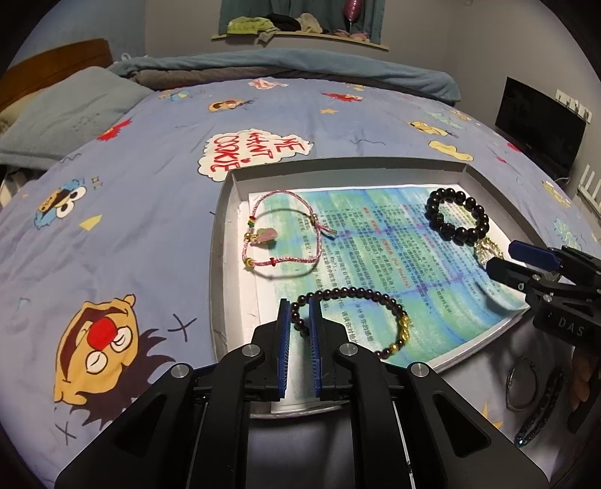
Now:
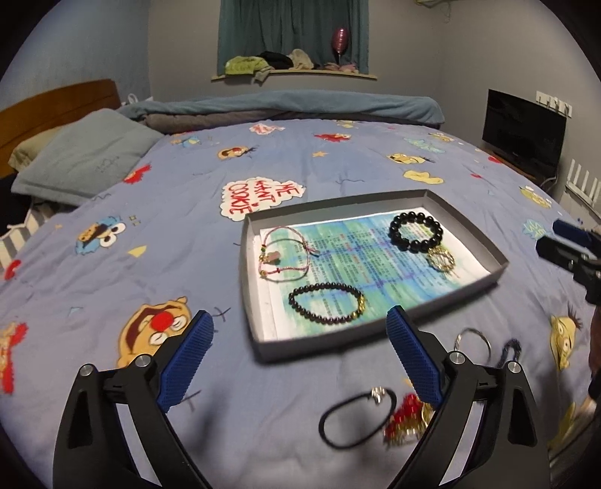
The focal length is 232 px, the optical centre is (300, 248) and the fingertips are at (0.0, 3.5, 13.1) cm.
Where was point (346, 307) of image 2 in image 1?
[379, 330]
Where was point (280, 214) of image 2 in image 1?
[278, 174]
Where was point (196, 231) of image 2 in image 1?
[164, 194]
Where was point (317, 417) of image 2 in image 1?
out of view
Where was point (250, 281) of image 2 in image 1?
[226, 275]
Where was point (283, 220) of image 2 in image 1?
[282, 181]
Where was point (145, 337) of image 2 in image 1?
[81, 357]
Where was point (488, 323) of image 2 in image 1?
[538, 349]
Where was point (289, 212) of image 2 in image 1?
[292, 171]
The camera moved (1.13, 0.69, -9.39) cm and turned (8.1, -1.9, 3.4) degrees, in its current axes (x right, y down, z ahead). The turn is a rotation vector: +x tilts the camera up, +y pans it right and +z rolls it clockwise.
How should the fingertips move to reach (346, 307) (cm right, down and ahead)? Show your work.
In image 1: (379, 330)
Lens distortion: small
With the camera's turn undone = (379, 330) rotated by (-8.1, 1.9, -3.4) degrees = (399, 365)
Shift in y = 365 - 307 = 58 px
Pixels from centre = 365 - 248 = 117 px
Depth = (focal length * move down - pixels from centre * move ahead) / shift = (232 * 0.69 - 117 * (-9.39)) / 58 = (160.08 - (-1098.63)) / 58 = 1258.71 / 58 = 21.7 cm
Right of the camera = (x - centre x) * depth / focal length = (346 - 300) * 21.7 / 232 = 4.3 cm
Down from the camera = (y - centre y) * depth / focal length = (307 - 248) * 21.7 / 232 = 5.5 cm
From the fingertips = (right, down, depth) - fingertips = (4.3, 5.5, 21.7) - (0.0, 3.5, 13.1) = (4.3, 2.0, 8.6) cm
Is that point where the fingertips would close? no
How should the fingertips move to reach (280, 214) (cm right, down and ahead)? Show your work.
In image 1: (278, 174)
Lens distortion: small
With the camera's turn undone = (278, 174) rotated by (-8.1, 1.9, -3.4) degrees = (283, 210)
Shift in y = 210 - 214 = -4 px, too small to triangulate
Estimated depth: about 30.9 cm
Right of the camera = (x - centre x) * depth / focal length = (280 - 300) * 30.9 / 232 = -2.7 cm
Down from the camera = (y - centre y) * depth / focal length = (214 - 248) * 30.9 / 232 = -4.5 cm
From the fingertips = (right, down, depth) - fingertips = (-2.7, -4.5, 30.9) - (0.0, 3.5, 13.1) = (-2.7, -8.0, 17.8) cm
Is that point where the fingertips would close? no
